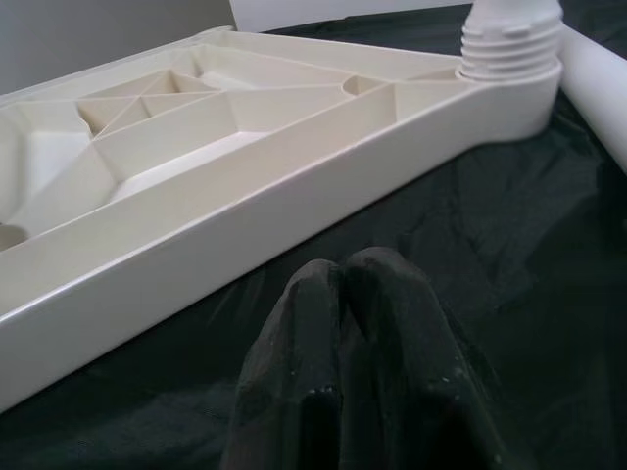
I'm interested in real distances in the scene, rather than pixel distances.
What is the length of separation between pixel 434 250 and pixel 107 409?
124 mm

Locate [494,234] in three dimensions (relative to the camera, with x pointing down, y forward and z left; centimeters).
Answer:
(0.2, 14.7, -6.7)

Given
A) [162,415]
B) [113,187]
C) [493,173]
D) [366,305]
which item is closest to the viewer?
[366,305]

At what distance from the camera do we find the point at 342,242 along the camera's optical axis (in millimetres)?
158

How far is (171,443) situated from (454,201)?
13.3 centimetres

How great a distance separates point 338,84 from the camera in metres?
0.23

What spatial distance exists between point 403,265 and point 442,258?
2.71 inches

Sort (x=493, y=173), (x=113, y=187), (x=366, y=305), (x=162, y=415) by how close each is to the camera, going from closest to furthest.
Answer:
(x=366, y=305) → (x=162, y=415) → (x=493, y=173) → (x=113, y=187)

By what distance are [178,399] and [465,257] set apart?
108mm

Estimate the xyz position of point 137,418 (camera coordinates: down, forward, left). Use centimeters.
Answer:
(5.9, 12.2, 5.5)

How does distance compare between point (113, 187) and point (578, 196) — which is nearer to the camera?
point (578, 196)

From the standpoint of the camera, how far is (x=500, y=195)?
0.16 m

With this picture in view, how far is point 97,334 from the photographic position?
0.433 feet

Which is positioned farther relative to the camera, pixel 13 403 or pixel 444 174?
pixel 444 174

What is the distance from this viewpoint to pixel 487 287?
0.13 m

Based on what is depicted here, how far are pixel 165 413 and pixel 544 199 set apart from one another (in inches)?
6.23

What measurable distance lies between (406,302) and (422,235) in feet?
0.30

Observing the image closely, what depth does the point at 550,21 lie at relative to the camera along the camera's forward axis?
6.52 inches

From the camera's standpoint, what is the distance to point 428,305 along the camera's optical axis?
0.07 m

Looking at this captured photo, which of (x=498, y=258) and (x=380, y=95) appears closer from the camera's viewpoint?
(x=498, y=258)

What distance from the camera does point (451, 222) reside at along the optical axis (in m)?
0.15

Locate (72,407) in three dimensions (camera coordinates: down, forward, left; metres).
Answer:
(0.058, 0.128, 0.078)

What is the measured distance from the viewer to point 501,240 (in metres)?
0.14
